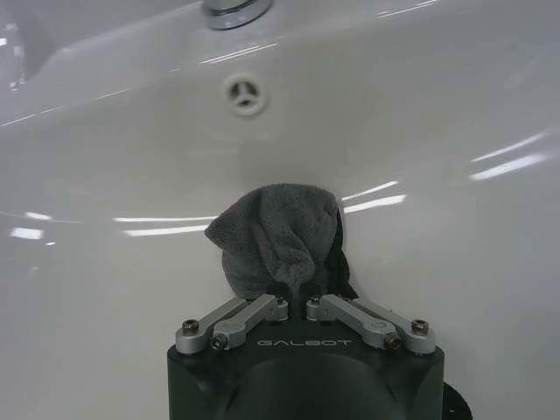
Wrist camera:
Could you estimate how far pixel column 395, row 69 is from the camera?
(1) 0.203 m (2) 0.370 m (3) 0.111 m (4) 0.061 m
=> (1)
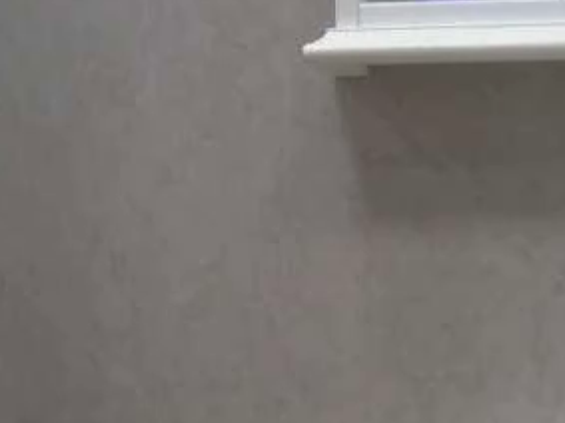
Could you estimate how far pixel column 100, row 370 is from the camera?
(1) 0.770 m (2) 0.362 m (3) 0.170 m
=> (1)
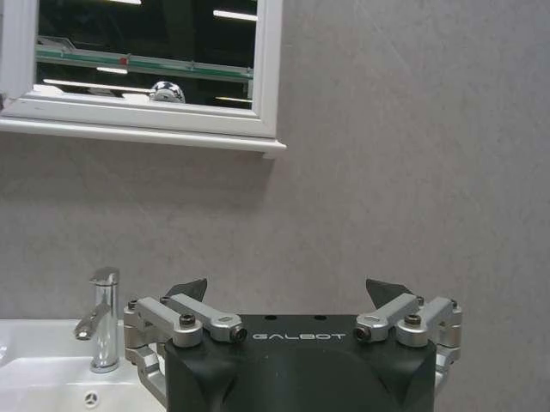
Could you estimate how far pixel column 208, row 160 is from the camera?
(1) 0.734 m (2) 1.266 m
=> (1)
